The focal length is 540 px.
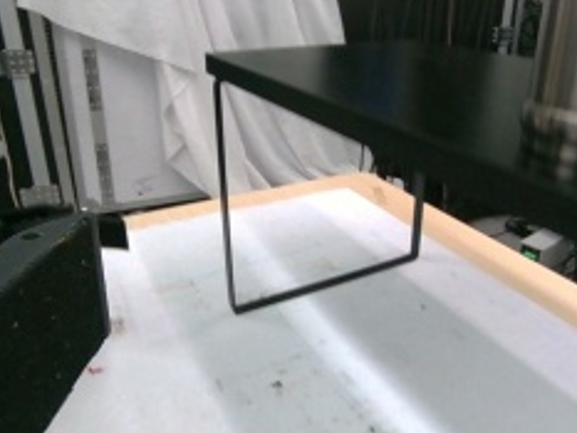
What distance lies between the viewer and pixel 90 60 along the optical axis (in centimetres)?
178.8

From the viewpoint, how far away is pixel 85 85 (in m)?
1.815

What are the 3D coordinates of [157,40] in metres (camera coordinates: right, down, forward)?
(-0.427, -0.576, 1.764)

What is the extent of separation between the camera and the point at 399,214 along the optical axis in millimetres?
689

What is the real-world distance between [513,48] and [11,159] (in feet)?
7.183

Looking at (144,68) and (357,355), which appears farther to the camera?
(144,68)

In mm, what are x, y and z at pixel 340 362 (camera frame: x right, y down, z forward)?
(40, 111, 412)

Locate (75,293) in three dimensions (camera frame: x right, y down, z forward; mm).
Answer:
(-33, 12, 86)

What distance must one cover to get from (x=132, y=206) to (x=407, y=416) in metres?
1.825

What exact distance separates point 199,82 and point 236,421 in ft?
5.306

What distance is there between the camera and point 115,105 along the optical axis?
187.4cm

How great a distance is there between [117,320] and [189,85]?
1480 mm

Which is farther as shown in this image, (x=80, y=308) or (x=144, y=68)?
(x=144, y=68)

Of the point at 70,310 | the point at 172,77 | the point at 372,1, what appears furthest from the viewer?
the point at 372,1

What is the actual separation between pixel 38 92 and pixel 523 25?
213.3 cm

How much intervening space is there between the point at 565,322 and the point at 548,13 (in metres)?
0.357

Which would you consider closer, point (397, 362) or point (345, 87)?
point (345, 87)

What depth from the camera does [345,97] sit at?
0.257 meters

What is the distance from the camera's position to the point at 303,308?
0.479 meters

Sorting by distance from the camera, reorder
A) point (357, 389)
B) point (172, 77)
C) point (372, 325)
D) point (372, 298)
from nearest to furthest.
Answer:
1. point (357, 389)
2. point (372, 325)
3. point (372, 298)
4. point (172, 77)

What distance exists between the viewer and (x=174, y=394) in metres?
0.385

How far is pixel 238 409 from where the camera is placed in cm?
37.0

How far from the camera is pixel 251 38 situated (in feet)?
6.266
